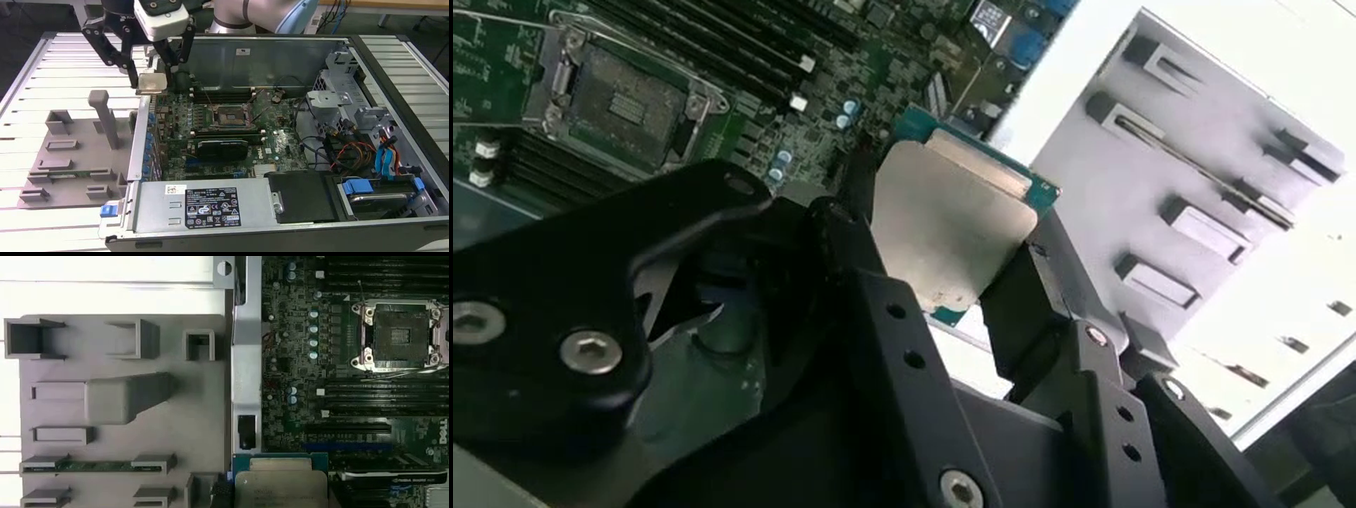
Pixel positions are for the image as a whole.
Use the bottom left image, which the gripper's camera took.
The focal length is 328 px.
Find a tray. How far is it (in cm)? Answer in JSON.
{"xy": [121, 406], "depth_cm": 20.6}
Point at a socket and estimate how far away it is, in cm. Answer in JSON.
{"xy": [400, 336], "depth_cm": 33.9}
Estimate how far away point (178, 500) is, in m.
0.348
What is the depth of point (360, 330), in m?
0.339
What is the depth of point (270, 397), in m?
0.328
